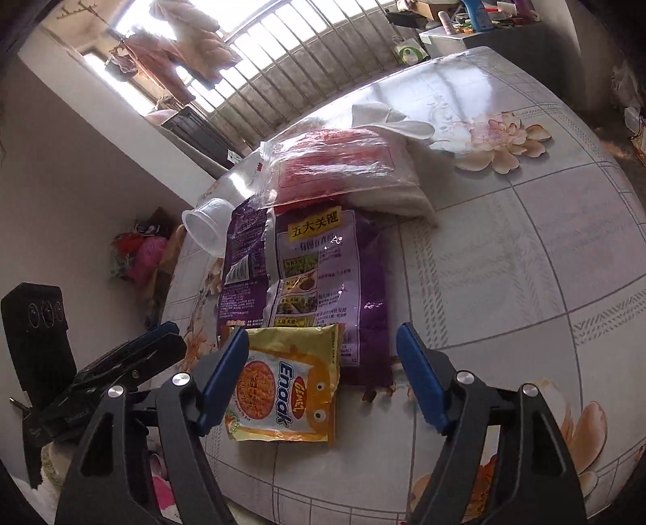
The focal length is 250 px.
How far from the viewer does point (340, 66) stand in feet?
5.44

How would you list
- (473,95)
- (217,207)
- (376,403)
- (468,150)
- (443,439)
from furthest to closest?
(217,207) > (473,95) > (468,150) > (376,403) > (443,439)

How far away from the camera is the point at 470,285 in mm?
132

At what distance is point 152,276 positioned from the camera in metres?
1.09

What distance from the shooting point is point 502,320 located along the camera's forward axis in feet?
0.36

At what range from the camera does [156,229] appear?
3.778 feet

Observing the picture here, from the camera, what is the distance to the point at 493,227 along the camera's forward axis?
0.14m

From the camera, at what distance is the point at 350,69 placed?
1.68m

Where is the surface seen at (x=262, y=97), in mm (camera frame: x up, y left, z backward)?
(1603, 560, -1906)

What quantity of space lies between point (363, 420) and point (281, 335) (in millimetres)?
81

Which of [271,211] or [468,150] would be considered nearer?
[468,150]

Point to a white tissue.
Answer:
(398, 117)

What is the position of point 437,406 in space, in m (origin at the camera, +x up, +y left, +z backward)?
(-0.045, -0.038, -0.065)

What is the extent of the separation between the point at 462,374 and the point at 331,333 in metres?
0.10

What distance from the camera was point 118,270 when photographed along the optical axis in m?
1.08

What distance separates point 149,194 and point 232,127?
152.4 cm

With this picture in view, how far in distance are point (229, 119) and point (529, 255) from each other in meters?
2.69

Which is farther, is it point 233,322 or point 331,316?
point 233,322
